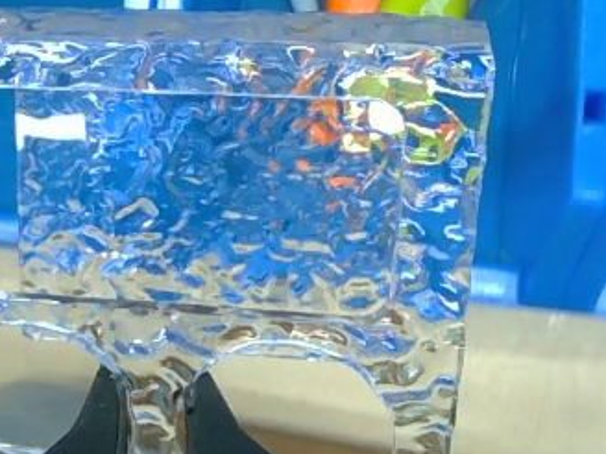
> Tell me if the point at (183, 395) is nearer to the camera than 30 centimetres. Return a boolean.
true
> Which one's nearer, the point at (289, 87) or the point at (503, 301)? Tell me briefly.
The point at (289, 87), it seems.
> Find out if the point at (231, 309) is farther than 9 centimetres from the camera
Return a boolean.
true
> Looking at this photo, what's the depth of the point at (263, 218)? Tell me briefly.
That's 12.6 centimetres.
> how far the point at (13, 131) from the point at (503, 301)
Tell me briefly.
23.8 centimetres or so.
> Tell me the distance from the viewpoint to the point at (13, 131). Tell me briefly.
The camera is 12.2 centimetres from the point at (13, 131).
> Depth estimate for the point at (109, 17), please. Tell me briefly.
12.4 centimetres from the camera.
